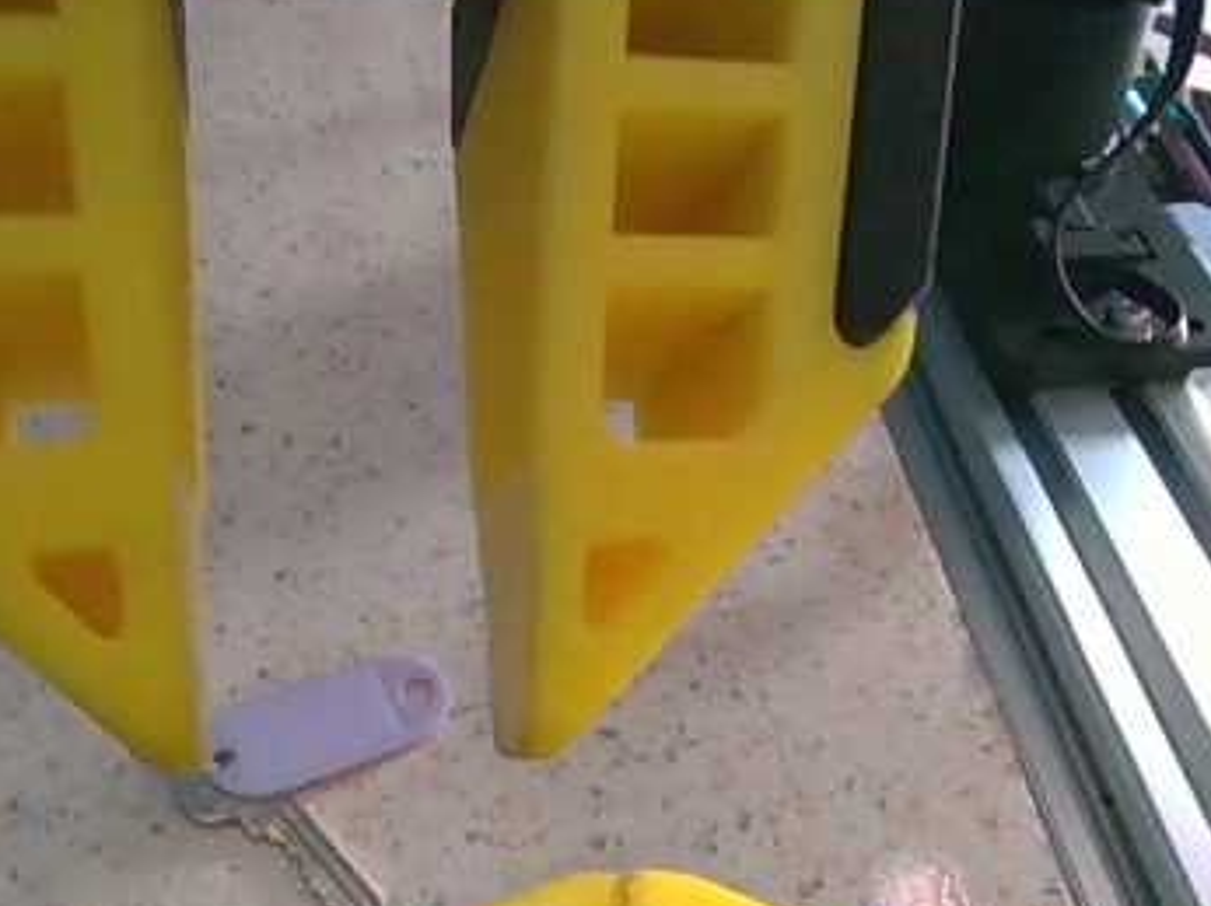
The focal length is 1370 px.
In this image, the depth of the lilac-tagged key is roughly 263 millimetres.
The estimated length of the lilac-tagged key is 48 millimetres.
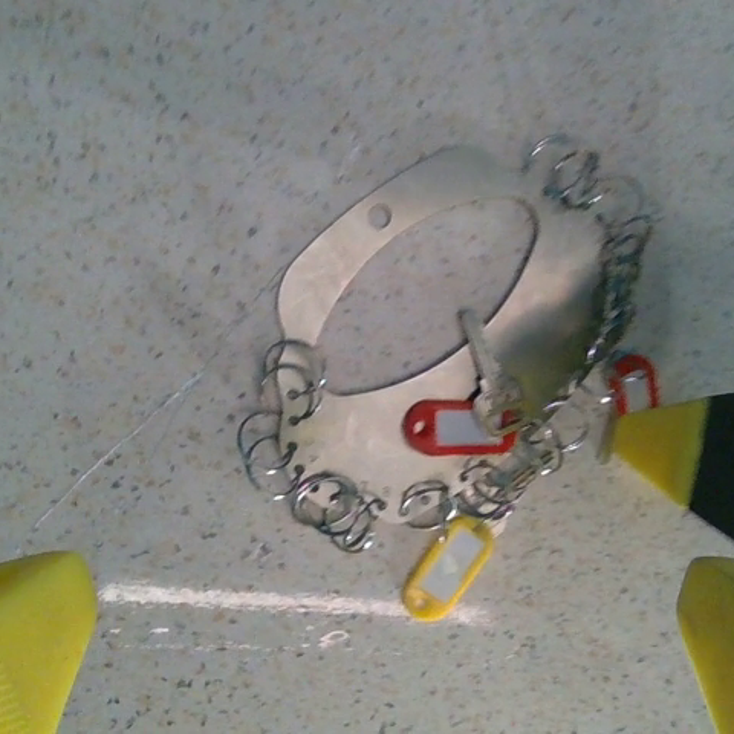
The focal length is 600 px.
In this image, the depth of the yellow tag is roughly 249 millimetres.
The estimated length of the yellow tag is 47 millimetres.
